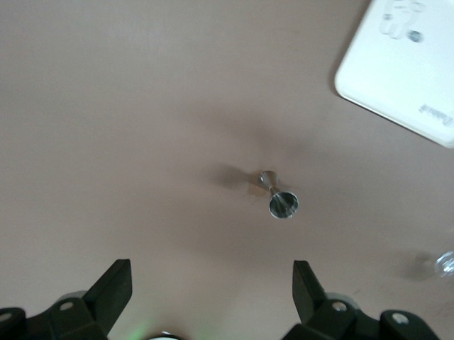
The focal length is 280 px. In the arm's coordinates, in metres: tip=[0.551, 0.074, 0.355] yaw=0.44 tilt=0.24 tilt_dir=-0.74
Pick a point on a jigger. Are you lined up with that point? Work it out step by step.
Jigger: at (279, 197)
Where the gripper would land: (205, 148)
Error right in the picture: about 0.109 m
Error up in the picture: about -0.057 m
Picture right, in the arm's axes = (cos(yaw), sin(yaw)) = (cos(0.44), sin(0.44)) = (0.905, 0.426)
Picture up, in the arm's axes = (-sin(yaw), cos(yaw)) = (-0.426, 0.905)
Move = error right * picture right + error up * picture up = 0.109 * (0.905, 0.426) + (-0.057) * (-0.426, 0.905) = (0.123, -0.005) m
New position = tip + move = (0.551, 0.074) + (0.123, -0.005) = (0.674, 0.069) m
Distance to move = sqrt(0.123^2 + (-0.005)^2) = 0.123 m
Lined up (within 0.02 m)? 0.123 >= 0.02, so no
